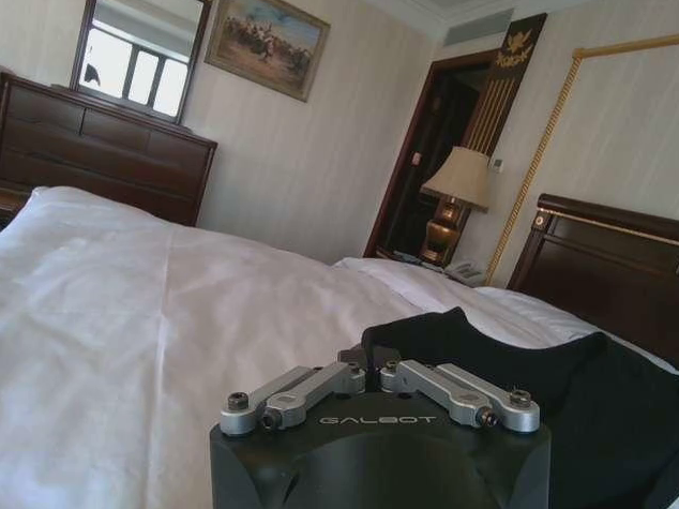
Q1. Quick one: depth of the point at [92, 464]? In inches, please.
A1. 14.5 in

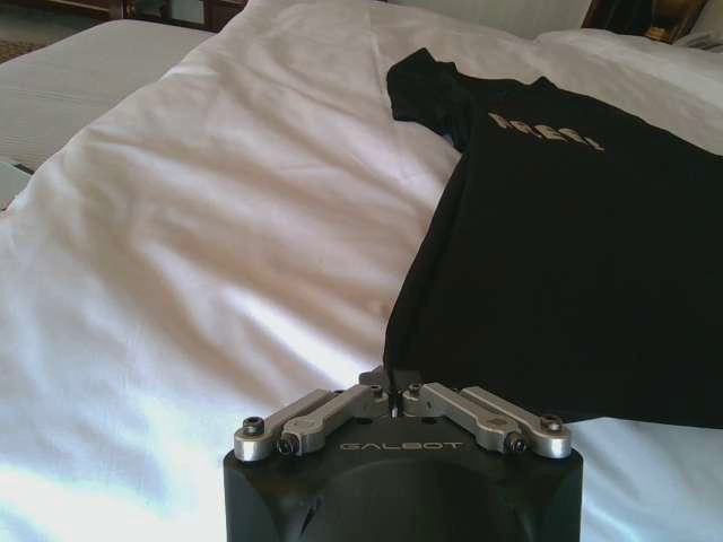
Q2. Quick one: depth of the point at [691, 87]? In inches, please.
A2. 42.4 in

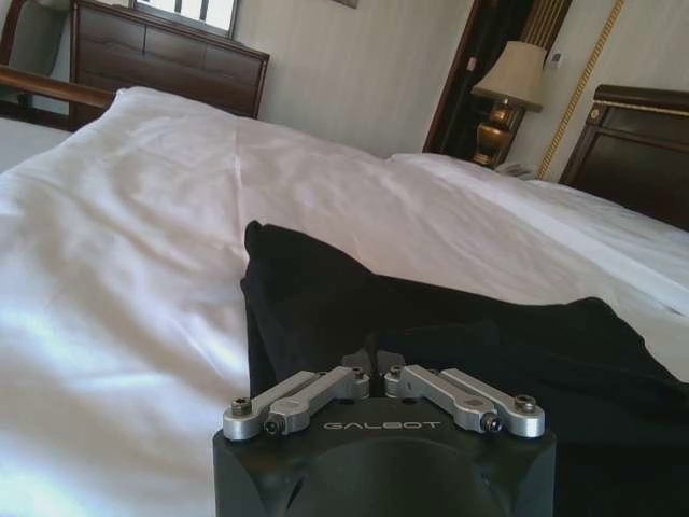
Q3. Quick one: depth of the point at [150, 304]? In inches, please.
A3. 13.5 in

